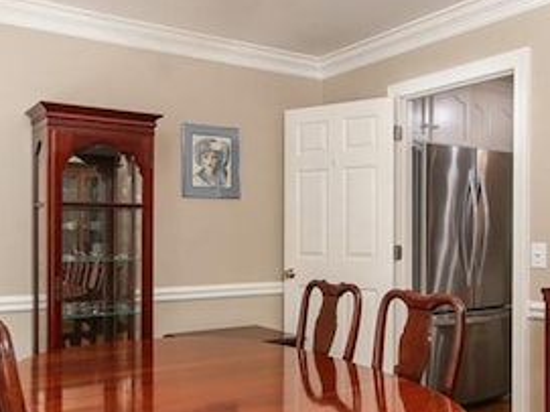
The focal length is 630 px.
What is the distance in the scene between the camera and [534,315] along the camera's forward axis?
3.03 meters

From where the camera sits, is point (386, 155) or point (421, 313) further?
point (386, 155)

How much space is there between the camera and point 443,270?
414 centimetres

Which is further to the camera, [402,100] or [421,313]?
[402,100]

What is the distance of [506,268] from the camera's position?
179 inches

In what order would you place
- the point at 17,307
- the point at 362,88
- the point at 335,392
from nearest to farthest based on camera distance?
the point at 335,392, the point at 17,307, the point at 362,88

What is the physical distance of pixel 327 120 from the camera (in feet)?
13.4

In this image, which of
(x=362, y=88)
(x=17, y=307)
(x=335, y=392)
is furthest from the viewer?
(x=362, y=88)

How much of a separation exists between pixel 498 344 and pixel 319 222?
158 cm

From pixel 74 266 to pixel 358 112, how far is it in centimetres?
189

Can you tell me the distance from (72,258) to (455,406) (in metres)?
2.33

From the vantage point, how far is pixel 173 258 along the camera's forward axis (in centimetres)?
394

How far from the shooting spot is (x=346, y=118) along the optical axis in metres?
3.99

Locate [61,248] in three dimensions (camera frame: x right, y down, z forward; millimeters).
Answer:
(-1106, 230, 3308)

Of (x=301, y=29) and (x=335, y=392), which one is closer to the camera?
(x=335, y=392)

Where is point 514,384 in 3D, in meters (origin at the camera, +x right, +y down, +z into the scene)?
(1.23, 0.92, 3.14)

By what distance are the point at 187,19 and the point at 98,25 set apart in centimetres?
51

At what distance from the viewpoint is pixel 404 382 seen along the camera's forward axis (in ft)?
6.38

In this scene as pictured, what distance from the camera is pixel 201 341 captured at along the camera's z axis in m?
2.70

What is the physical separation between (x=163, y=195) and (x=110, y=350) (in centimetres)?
160

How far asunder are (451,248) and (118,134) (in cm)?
225

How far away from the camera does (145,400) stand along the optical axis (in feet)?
5.56

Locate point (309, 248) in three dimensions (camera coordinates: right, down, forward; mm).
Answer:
(230, 290, 4154)
